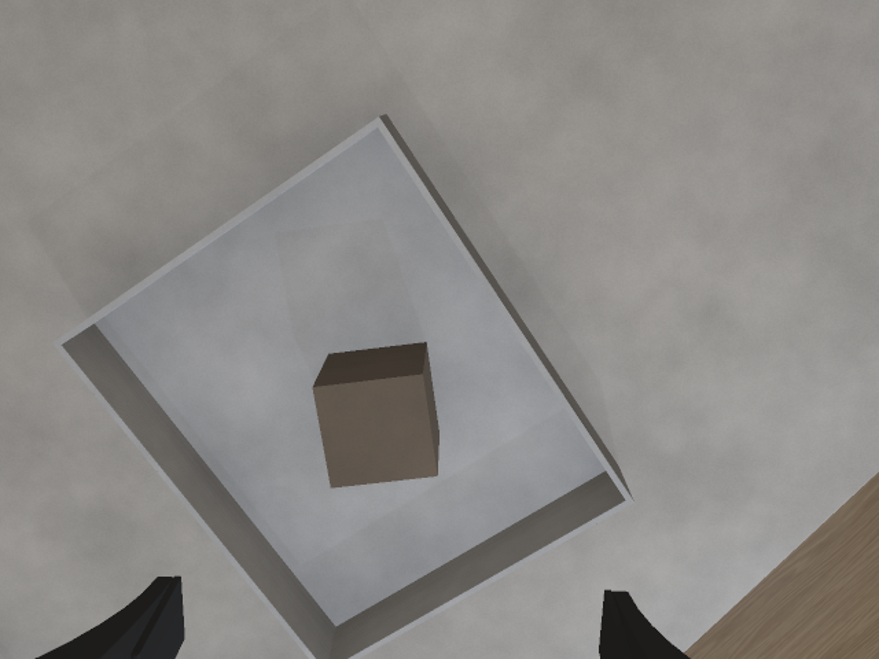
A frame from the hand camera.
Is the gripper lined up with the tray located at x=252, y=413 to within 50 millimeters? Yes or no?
No.
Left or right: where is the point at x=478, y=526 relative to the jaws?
right
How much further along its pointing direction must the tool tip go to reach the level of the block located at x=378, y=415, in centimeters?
19.7
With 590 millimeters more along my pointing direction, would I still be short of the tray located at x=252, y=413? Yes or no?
No.
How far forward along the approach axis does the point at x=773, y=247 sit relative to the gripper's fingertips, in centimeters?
24.8
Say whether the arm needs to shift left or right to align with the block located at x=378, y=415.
left
